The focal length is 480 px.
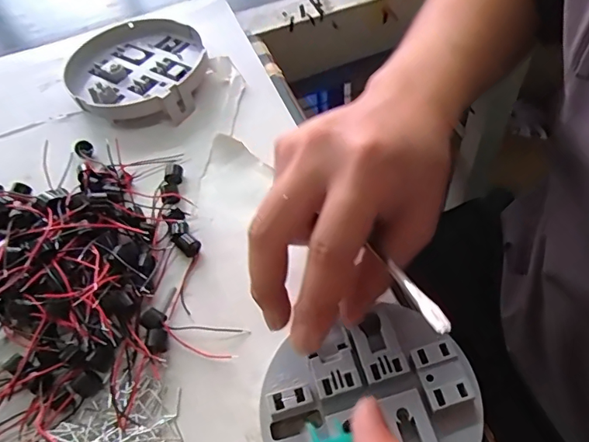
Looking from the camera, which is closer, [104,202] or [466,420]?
[466,420]

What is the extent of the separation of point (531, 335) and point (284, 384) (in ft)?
0.726

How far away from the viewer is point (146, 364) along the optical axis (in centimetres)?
25.8

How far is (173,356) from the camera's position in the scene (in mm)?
263

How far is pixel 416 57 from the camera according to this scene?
0.946 feet

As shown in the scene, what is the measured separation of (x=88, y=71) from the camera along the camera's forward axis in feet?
1.278

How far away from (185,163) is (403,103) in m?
0.161

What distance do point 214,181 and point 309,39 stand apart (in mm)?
187

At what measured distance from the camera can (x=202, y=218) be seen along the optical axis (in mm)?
314

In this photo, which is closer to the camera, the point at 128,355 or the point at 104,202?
the point at 128,355

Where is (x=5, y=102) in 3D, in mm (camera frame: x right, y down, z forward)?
(-225, -92, 397)

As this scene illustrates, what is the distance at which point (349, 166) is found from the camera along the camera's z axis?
7.96 inches

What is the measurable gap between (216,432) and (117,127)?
234mm

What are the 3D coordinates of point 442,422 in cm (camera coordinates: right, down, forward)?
(6.9, 9.3, 21.8)

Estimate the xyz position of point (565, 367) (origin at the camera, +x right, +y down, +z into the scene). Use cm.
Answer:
(19.1, 10.3, 32.7)

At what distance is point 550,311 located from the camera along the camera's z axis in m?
0.331

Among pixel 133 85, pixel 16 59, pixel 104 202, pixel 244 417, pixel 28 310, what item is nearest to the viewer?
pixel 244 417

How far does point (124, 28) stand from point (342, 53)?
0.637ft

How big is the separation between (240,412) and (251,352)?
31mm

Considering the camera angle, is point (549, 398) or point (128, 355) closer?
point (128, 355)

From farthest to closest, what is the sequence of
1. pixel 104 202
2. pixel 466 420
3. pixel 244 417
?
1. pixel 104 202
2. pixel 244 417
3. pixel 466 420

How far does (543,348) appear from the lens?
1.136 ft

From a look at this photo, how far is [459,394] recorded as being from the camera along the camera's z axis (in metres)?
0.215
